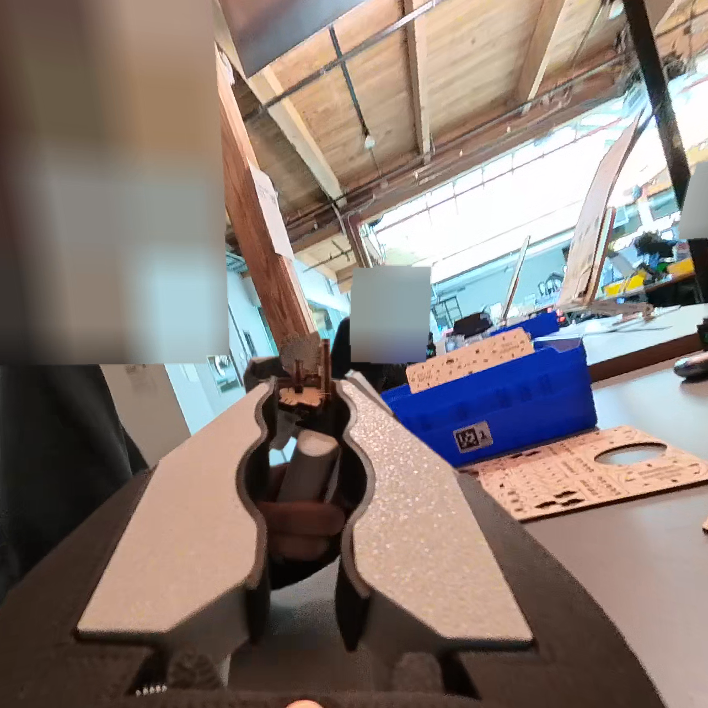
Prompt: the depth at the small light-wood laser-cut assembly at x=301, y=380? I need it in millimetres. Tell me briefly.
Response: Estimated at 150 mm.

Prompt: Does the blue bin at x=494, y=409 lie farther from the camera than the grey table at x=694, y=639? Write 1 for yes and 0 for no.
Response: 1

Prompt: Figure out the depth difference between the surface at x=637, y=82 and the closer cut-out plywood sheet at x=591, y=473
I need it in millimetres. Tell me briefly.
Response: About 5423 mm further away.

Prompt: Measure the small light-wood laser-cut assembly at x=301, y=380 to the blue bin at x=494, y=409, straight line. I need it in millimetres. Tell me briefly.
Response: Just about 426 mm.

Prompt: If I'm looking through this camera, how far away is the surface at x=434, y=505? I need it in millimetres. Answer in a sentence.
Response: It's roughly 84 mm from the lens.

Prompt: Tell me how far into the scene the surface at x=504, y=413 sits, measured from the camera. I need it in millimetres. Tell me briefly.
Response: Around 532 mm.

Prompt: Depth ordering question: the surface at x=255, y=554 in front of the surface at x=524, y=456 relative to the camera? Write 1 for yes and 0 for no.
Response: 1

